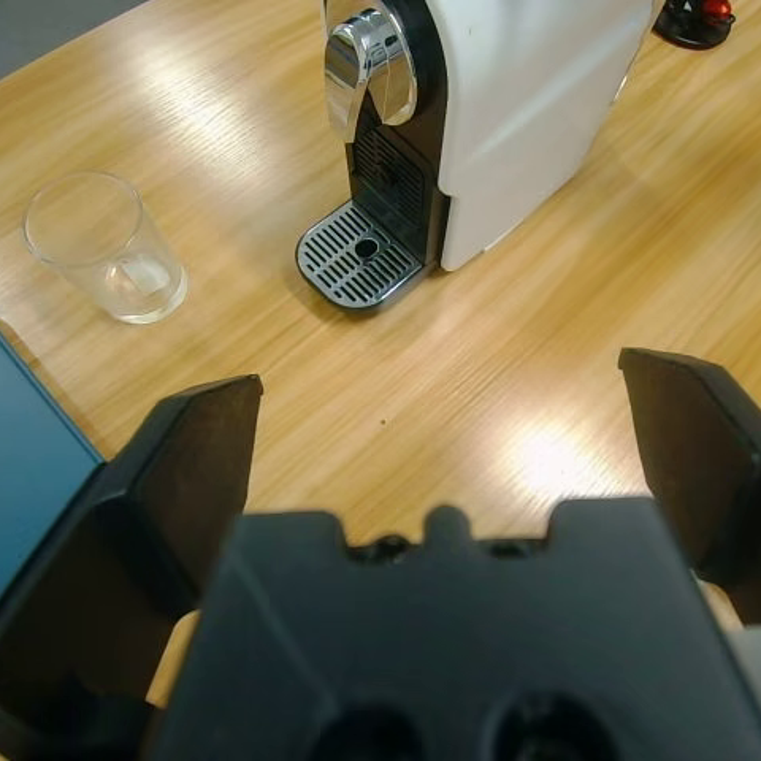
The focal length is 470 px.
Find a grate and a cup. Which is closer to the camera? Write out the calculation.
Grate: at (355, 265), depth ≈ 36.6 cm
Cup: at (89, 225), depth ≈ 33.1 cm
Depths: 33.1 < 36.6
Closer: cup
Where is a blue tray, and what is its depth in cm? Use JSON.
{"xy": [0, 455], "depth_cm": 32.5}
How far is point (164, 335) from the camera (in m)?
0.362
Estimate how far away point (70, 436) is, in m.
0.333
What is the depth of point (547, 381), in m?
0.385
